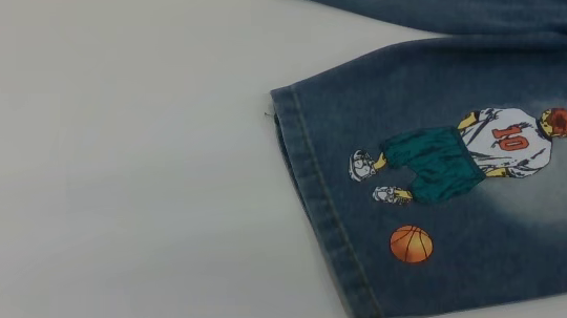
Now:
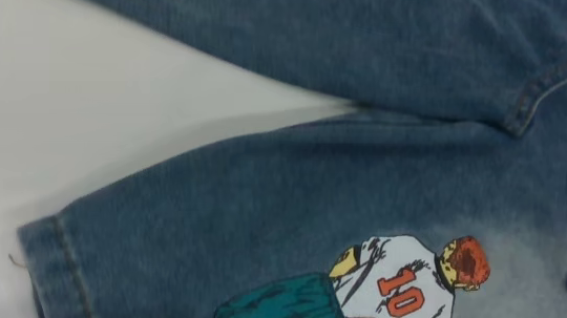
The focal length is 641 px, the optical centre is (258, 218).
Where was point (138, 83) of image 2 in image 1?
[335, 49]
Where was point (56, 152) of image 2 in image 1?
[299, 77]
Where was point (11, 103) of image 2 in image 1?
[280, 59]
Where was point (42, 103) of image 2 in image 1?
[293, 58]
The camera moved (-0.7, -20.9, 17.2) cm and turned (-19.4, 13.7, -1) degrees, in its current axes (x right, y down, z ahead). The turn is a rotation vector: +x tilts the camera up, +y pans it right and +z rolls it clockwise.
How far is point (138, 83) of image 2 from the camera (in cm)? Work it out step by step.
In image 1: (335, 49)
Lens distortion: small
Without the rotation = (335, 49) rotated by (19.4, -13.7, 1) degrees = (185, -217)
Shift in y = -217 − 83 = -300 px
Pixels from centre = -217 − 218 = -435 px
Depth = (focal length × move down − pixels from centre × move ahead) ÷ shift = (641 × (-20.9) − (-435) × 17.2) ÷ (-300) = (-13396.9 − (-7482)) ÷ (-300) = -5914.9 ÷ (-300) = 19.7 cm
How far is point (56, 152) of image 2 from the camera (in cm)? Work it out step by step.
In image 1: (299, 77)
Lens distortion: small
Without the rotation = (299, 77) rotated by (19.4, -13.7, 1) degrees = (142, -185)
Shift in y = -185 − 152 = -337 px
Pixels from centre = -185 − 218 = -403 px
Depth = (focal length × move down − pixels from centre × move ahead) ÷ shift = (641 × (-20.9) − (-403) × 17.2) ÷ (-337) = (-13396.9 − (-6931.6)) ÷ (-337) = -6465.3 ÷ (-337) = 19.2 cm
